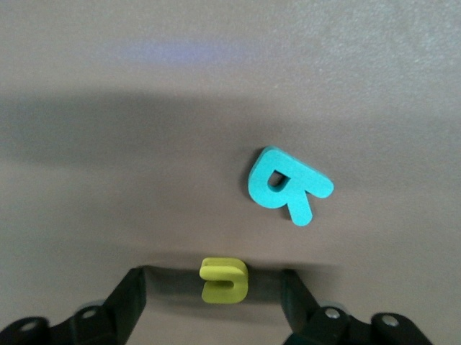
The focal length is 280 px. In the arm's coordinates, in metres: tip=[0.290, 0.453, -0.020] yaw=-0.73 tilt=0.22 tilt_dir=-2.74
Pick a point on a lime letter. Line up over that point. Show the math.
Lime letter: pixel (225, 279)
Where the gripper would land: (213, 274)
Gap right in the image: about 0.010 m
Gap up in the image: about 0.014 m
Image right, in the arm's axes = (cos(yaw), sin(yaw)) = (cos(-0.73), sin(-0.73)) = (0.745, -0.667)
Image up, in the arm's axes = (-sin(yaw), cos(yaw)) = (0.667, 0.745)
Move = gap right * image right + gap up * image up = 0.010 * (0.745, -0.667) + 0.014 * (0.667, 0.745) = (0.017, 0.004) m
Target = tip + move = (0.290, 0.453) + (0.017, 0.004) = (0.307, 0.457) m
Length of the move = sqrt(0.017^2 + 0.004^2) = 0.017 m
Lined up already (within 0.02 m)? 0.017 < 0.02, so yes
